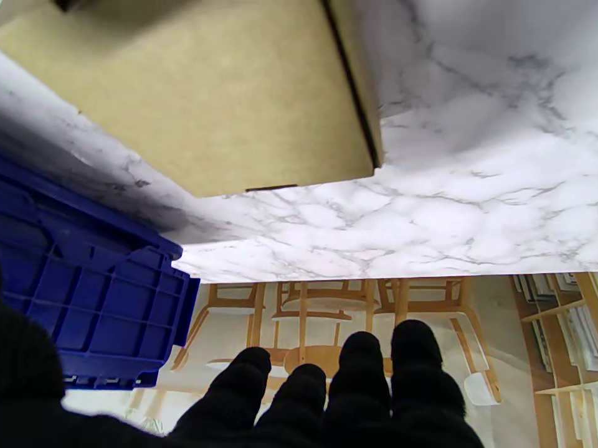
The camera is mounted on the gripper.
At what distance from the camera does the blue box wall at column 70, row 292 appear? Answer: About 216 millimeters from the camera.
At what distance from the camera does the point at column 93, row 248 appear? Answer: About 231 millimeters from the camera.
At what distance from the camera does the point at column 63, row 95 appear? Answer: About 122 millimeters from the camera.
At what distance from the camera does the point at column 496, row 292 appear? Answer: About 621 millimeters from the camera.
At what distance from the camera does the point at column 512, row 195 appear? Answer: About 229 millimeters from the camera.
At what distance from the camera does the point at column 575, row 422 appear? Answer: About 511 millimeters from the camera.
